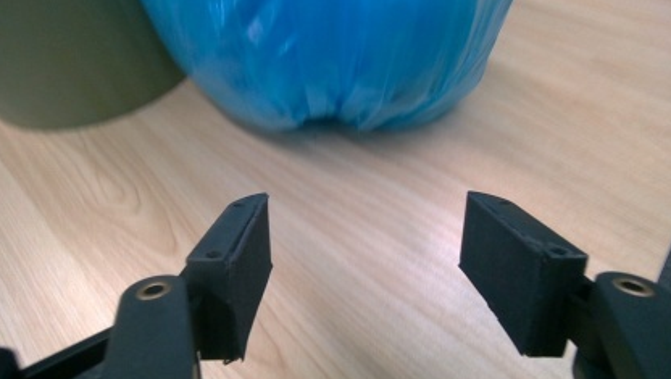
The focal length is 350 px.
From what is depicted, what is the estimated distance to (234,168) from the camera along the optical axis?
0.21 meters

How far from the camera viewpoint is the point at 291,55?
15.1 centimetres

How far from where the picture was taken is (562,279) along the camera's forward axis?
0.222 feet

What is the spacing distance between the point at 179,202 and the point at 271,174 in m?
0.05

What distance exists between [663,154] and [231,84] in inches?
9.59

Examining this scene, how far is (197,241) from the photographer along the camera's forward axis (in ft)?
0.59

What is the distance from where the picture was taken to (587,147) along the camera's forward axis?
20.6 centimetres

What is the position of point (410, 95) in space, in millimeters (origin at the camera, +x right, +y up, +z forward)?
(37, 46, 172)

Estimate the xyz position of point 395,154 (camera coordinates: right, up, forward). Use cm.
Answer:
(3.6, 2.1, 20.9)

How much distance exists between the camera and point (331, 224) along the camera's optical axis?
0.18 meters

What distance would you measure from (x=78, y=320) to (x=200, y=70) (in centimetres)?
13.1

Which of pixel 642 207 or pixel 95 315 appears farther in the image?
pixel 642 207

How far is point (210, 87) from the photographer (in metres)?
0.19

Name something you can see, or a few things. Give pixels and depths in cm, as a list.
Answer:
- bag (333, 52): 15.0 cm

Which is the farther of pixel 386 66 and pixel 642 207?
pixel 642 207

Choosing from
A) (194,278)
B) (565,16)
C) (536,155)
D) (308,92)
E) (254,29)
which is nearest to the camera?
(194,278)

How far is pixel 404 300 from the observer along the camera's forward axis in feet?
0.52

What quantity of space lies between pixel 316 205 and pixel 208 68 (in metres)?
0.09
